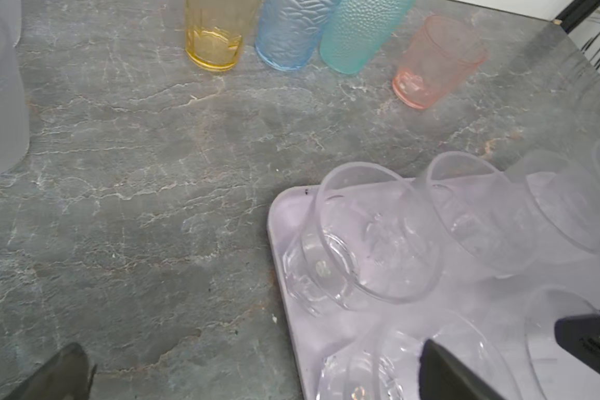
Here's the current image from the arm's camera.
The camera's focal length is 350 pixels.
(1) Which direction should the gripper move sideways to line up with the tray near 599,278?
Solution: Right.
(2) Looking at this image, if the gripper moves 5.8 in forward, will the fingertips travel beyond the tray near 599,278? True or false?
Solution: False.
